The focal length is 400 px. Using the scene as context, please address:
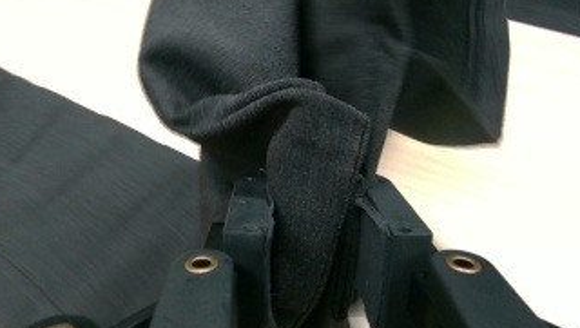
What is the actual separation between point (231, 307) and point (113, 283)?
0.198 metres

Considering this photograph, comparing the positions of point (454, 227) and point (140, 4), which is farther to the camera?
point (140, 4)

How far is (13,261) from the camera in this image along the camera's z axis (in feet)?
0.750

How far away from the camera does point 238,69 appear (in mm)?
107

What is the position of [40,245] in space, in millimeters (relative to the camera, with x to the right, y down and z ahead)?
(-155, 51, 238)

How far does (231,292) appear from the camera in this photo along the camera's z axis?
0.207ft

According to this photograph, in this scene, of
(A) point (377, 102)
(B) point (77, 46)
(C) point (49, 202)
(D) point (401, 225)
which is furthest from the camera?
(B) point (77, 46)

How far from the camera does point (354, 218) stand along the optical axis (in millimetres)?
92

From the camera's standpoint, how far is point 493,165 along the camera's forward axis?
1.016ft

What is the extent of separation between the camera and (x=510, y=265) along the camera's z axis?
25.5 centimetres

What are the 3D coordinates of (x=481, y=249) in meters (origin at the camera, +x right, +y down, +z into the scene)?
(0.126, 0.056, 0.262)

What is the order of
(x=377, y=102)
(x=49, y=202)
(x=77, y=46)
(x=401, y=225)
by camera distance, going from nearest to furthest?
(x=401, y=225) < (x=377, y=102) < (x=49, y=202) < (x=77, y=46)

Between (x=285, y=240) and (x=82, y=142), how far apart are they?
10.49 inches

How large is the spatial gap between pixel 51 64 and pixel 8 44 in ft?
0.207

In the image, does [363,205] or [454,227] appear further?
[454,227]

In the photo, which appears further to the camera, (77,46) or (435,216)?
(77,46)

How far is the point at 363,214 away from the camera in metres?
0.089

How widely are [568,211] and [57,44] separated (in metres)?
0.468

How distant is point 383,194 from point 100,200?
229 mm

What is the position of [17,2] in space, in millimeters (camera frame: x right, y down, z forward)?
(-307, -182, 435)

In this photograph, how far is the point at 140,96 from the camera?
0.340 m

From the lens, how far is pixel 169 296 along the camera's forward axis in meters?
0.061

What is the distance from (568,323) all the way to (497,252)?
2.07 inches
